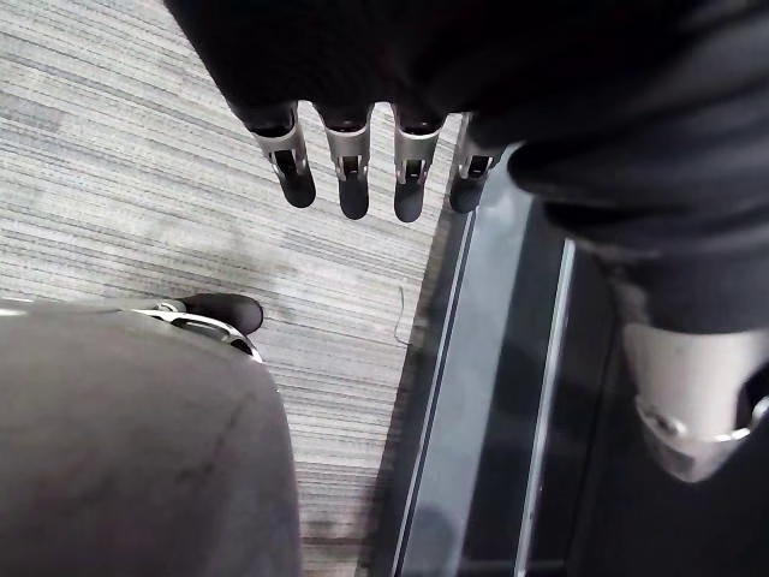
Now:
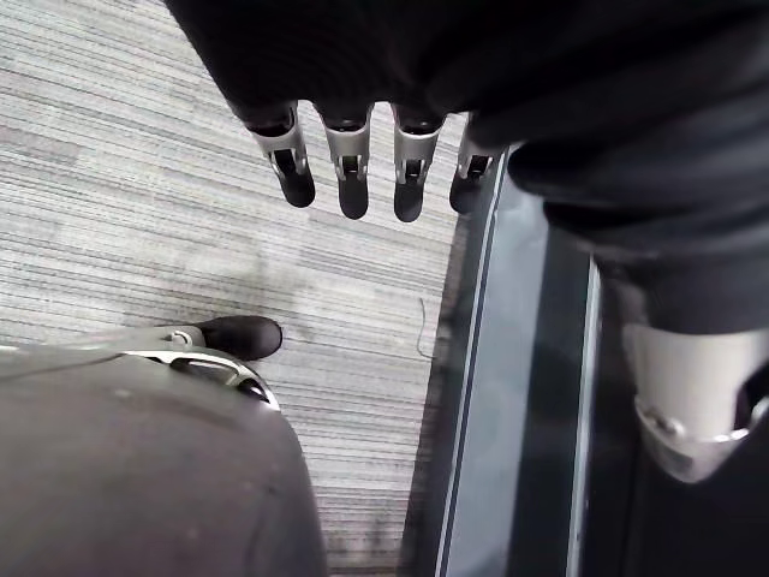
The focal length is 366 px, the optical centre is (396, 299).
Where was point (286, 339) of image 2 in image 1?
[267, 319]
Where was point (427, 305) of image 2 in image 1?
[406, 294]
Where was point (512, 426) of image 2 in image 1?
[478, 412]
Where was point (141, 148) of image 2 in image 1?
[127, 118]
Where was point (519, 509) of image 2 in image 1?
[479, 488]
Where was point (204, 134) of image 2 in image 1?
[192, 108]
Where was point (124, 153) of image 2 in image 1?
[109, 122]
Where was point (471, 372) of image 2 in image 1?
[443, 360]
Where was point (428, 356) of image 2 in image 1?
[404, 342]
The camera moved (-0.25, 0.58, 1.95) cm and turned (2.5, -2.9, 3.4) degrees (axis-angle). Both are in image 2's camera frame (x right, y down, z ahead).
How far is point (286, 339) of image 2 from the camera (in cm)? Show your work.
Match in image 1: (267, 319)
Lens distortion: small
Corrected for the turn = (267, 319) rotated by (-2.5, 2.9, -3.4) degrees = (289, 342)
Shift in x = 289 − 286 = 3 px, too small to triangulate
Depth by eye ≈ 55.6 cm
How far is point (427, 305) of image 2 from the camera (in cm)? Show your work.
Match in image 1: (406, 294)
Lens distortion: small
Corrected for the turn = (406, 294) rotated by (-2.5, 2.9, -3.4) degrees = (425, 309)
Shift in y = 309 − 305 = 4 px, too small to triangulate
Depth by eye ≈ 62.6 cm
